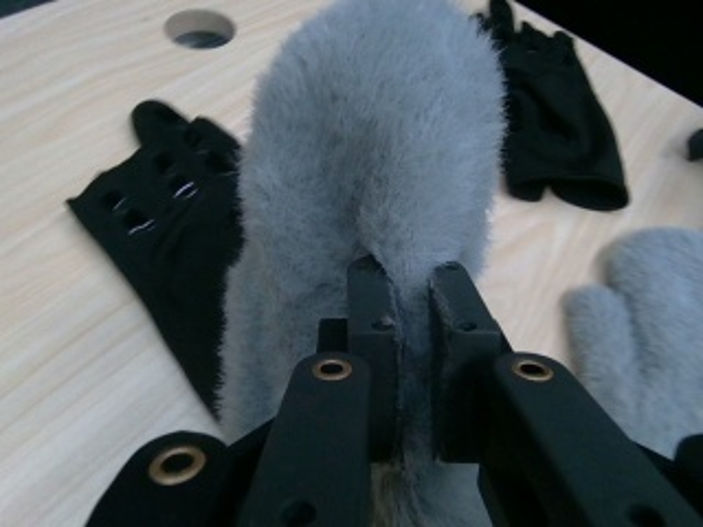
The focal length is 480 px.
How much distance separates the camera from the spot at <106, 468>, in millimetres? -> about 191 mm
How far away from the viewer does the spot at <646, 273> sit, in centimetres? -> about 26.7 cm
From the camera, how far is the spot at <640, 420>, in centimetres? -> about 22.3 cm
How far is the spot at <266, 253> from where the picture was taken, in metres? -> about 0.126 m
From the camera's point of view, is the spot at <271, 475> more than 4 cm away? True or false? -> true
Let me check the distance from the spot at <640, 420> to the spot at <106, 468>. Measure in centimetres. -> about 23.8 cm
